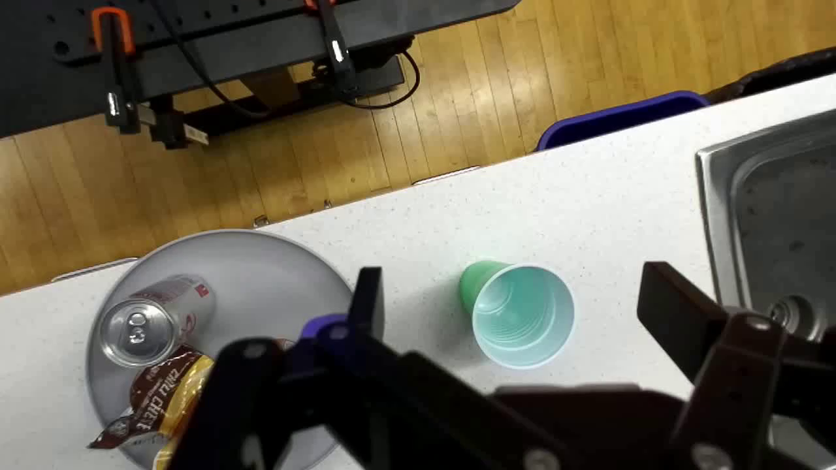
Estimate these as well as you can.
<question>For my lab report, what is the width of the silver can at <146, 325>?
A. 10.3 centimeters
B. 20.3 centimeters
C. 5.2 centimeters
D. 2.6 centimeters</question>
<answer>C</answer>
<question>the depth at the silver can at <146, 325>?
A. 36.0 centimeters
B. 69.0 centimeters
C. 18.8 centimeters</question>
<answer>A</answer>
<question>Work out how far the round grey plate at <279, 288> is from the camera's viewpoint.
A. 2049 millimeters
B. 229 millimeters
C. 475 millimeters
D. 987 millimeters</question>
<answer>C</answer>
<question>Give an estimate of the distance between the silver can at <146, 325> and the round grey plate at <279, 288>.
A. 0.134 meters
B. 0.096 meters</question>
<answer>A</answer>
